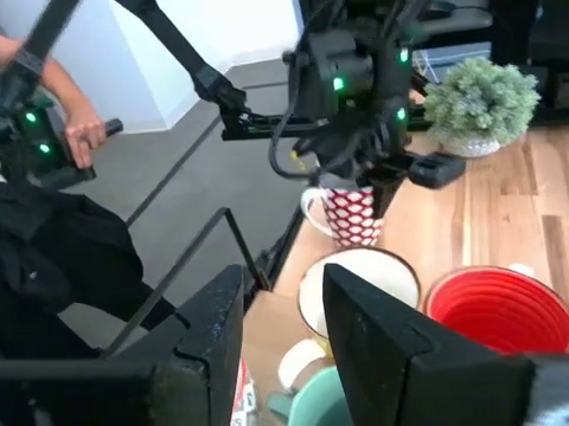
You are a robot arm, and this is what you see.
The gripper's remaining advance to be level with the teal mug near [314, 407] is 111 mm.
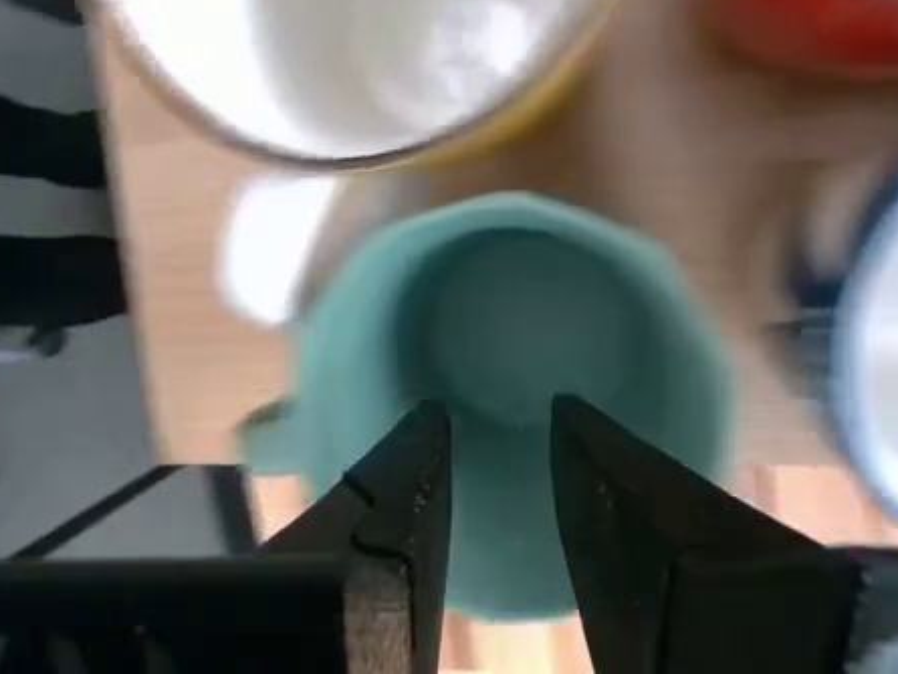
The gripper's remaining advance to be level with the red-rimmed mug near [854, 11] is 22 mm.
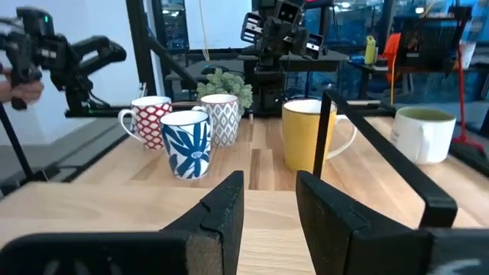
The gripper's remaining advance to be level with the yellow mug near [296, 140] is 305 mm.
